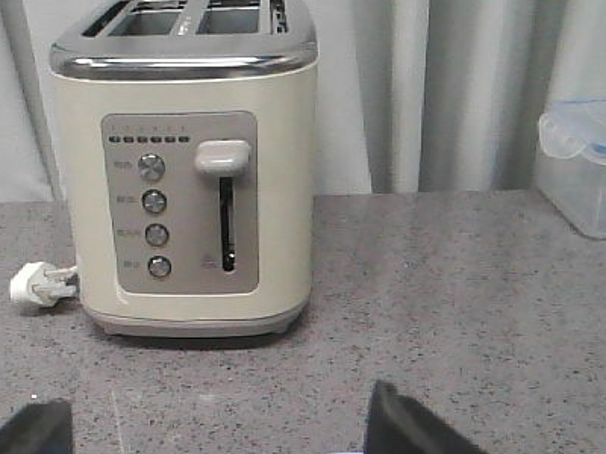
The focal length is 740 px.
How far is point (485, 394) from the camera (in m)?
0.420
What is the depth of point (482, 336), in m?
0.470
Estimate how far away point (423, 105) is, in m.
0.656
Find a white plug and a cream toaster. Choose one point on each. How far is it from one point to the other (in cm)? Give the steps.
White plug: at (38, 285), depth ≈ 50.0 cm
Cream toaster: at (187, 91), depth ≈ 38.2 cm
Offset across the image ≈ 14.5 cm
Depth offset = 50.0 − 38.2 = 11.8 cm
Distance = √(offset across the image² + depth offset²) = √(14.5² + 11.8²) = 18.7 cm
